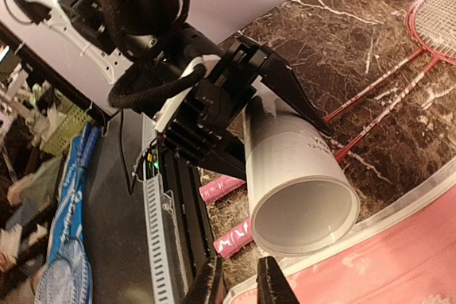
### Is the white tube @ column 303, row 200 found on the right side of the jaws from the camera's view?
Yes.

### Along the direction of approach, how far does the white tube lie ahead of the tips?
7.3 centimetres.

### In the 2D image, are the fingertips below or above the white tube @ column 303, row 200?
Below.

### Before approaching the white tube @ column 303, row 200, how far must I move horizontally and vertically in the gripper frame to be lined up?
Right: 4.2 centimetres; down: 2.9 centimetres.

